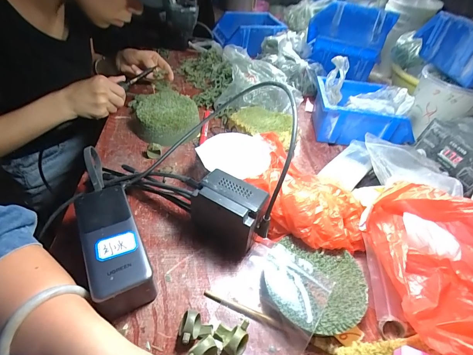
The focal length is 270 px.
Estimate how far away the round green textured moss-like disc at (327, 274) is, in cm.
28.4
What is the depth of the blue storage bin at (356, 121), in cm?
50.2
